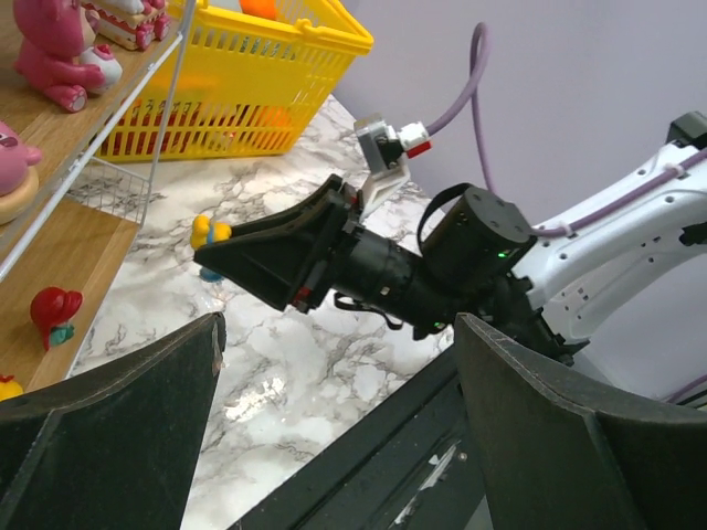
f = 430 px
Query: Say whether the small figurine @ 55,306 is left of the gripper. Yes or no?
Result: Yes
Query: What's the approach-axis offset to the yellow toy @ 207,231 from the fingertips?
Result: Around 15.5cm
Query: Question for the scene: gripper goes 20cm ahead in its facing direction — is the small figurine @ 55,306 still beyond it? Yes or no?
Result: No
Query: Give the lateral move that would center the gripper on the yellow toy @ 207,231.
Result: Left 10.8cm
